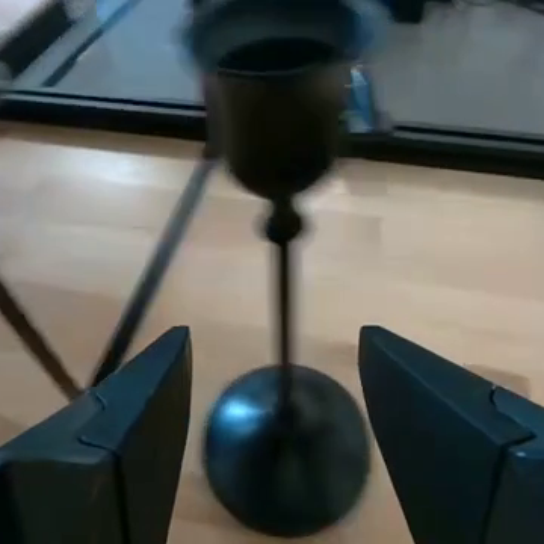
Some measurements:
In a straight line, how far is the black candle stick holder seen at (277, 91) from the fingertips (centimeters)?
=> Around 6 cm
